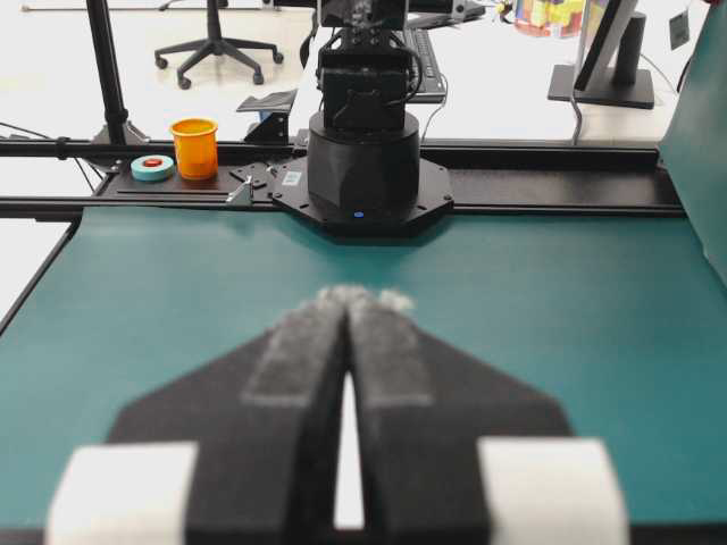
Before I do anything, I need to know how wide the orange cup at column 195, row 144 is. Use millimetres. Answer in a sentence. A grasp on the orange cup at column 195, row 144 requires a jaw opening of about 48mm.
distance camera the orange cup at column 195, row 144
Use millimetres. Answer in a sentence. In this image, the depth of the orange cup at column 195, row 144 is roughly 873mm.
